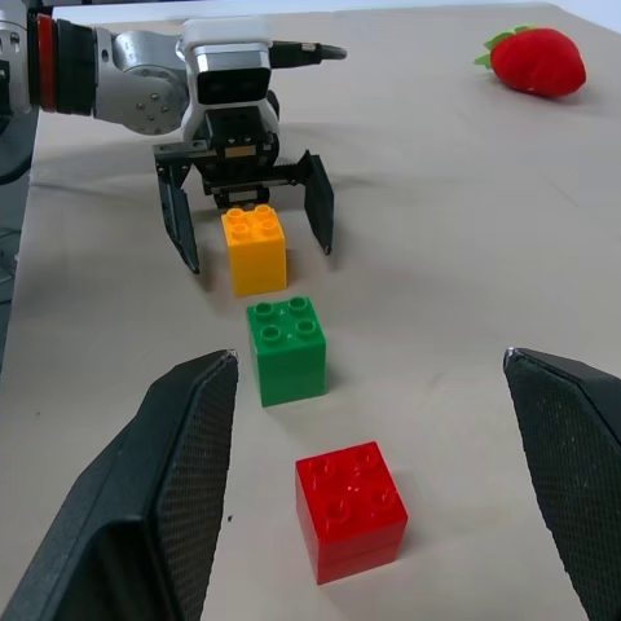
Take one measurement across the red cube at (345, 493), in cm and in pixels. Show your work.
Actual size ≈ 4.4 cm
Opposite edges: (334, 452), (367, 569)
Size in the image = √((367 − 334)² + (569 − 452)²) = 122 px
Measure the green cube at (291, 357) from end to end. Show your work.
Actual size ≈ 4.6 cm
Opposite edges: (282, 302), (298, 399)
Size in the image = √((298 − 282)² + (399 − 302)²) = 98 px
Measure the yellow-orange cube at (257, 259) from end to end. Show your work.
Actual size ≈ 4.7 cm
Opposite edges: (249, 210), (263, 291)
Size in the image = √((263 − 249)² + (291 − 210)²) = 82 px
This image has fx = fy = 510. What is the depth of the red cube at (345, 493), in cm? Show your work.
Depth = focal length × actual size ÷ size in the image = 510 × 4.4 ÷ 122 = 18.4 cm
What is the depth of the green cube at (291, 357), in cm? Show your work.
Depth = focal length × actual size ÷ size in the image = 510 × 4.6 ÷ 98 = 23.9 cm
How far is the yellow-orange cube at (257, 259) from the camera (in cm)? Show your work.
Depth = focal length × actual size ÷ size in the image = 510 × 4.7 ÷ 82 = 29.2 cm
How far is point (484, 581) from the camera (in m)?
0.182
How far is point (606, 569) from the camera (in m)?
0.068
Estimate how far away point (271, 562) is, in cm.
18.7
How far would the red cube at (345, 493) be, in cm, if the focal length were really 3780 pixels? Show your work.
Depth = focal length × actual size ÷ size in the image = 3780 × 4.4 ÷ 122 = 136.3 cm
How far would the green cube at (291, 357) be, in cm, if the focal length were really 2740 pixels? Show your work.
Depth = focal length × actual size ÷ size in the image = 2740 × 4.6 ÷ 98 = 128.6 cm
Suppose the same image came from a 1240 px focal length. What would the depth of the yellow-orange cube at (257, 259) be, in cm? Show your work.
Depth = focal length × actual size ÷ size in the image = 1240 × 4.7 ÷ 82 = 71.1 cm
